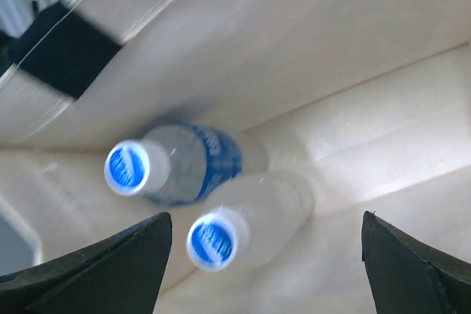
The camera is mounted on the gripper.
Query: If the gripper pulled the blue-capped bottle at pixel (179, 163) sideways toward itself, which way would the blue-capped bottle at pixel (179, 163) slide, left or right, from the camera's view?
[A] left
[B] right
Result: B
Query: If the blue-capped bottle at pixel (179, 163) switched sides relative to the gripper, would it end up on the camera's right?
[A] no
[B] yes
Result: B
